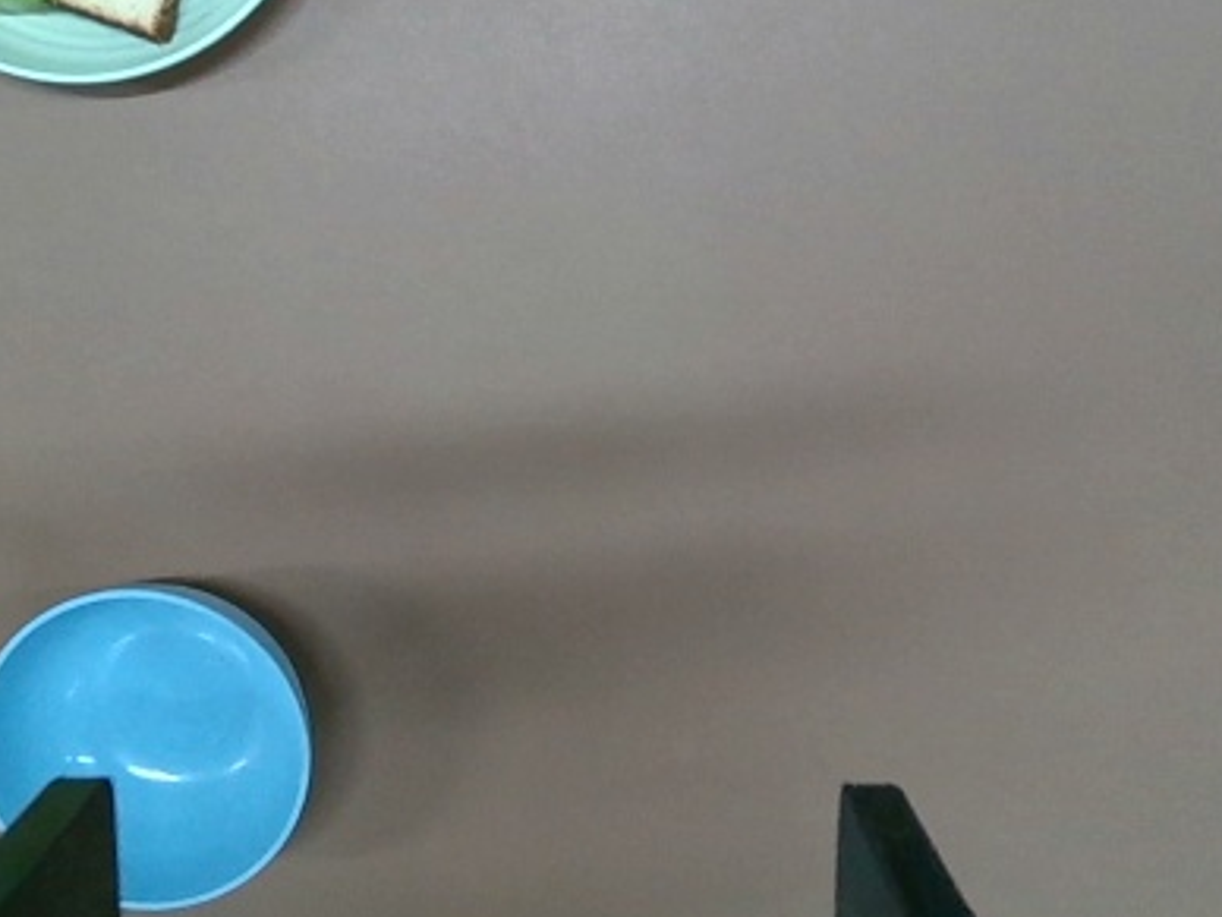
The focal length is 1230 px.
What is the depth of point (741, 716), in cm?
53.7
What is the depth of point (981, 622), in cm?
52.9
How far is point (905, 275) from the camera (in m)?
0.51
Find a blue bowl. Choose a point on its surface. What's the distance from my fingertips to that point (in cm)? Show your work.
Where the fingertips would meet: pixel (484, 809), depth ~ 16.4 cm
Blue bowl: pixel (155, 688), depth ~ 52.6 cm
Forward = object depth - fingertip depth = 52.6 - 16.4 = 36.2 cm
Right of the fingertips ~ -16.5 cm
Down from the fingertips ~ 8.5 cm
Straight-line distance = sqrt(forward**2 + right**2 + down**2) = sqrt(36.2**2 + (-16.5)**2 + 8.5**2) = 40.7 cm
